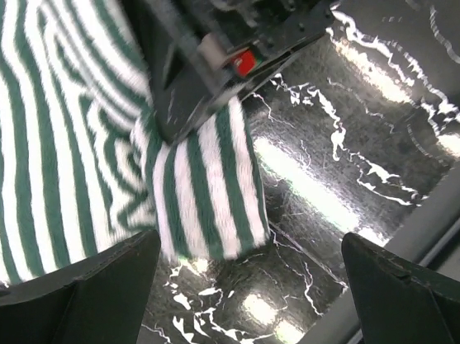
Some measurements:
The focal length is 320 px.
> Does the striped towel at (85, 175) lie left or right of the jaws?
Confirmed: left.
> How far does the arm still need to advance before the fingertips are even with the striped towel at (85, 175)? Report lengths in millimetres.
Looks like 56 millimetres.
